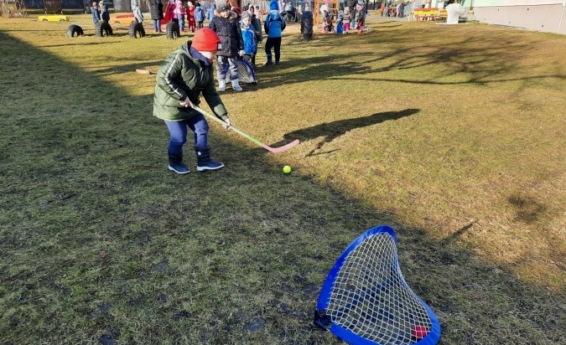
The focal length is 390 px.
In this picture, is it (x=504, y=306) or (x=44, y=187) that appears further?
(x=44, y=187)

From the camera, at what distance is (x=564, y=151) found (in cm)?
550

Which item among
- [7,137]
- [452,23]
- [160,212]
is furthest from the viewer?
[452,23]

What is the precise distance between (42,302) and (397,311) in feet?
7.93

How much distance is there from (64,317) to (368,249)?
207cm

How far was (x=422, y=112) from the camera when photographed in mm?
7230

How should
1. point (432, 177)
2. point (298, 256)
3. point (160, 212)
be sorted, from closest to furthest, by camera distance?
point (298, 256)
point (160, 212)
point (432, 177)

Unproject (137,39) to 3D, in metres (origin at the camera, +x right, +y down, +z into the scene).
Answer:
(-6.70, -6.10, 17.86)

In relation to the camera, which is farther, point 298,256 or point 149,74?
point 149,74

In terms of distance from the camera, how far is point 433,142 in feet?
18.8

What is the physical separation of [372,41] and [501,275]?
17.3m

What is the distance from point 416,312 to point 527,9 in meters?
23.1

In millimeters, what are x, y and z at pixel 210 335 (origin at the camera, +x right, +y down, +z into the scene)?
(-463, 1034, 2467)

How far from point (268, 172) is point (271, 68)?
7.57m

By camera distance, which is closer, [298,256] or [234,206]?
[298,256]

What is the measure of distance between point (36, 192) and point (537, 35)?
1993 centimetres

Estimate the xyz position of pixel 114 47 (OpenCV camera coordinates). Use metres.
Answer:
(-6.56, -4.88, 15.14)

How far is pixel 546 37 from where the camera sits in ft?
54.0

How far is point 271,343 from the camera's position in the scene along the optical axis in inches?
95.7

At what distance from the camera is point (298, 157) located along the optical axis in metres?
5.24

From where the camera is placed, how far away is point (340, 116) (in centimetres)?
700

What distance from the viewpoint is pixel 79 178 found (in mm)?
4457

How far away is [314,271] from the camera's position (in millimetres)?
3053
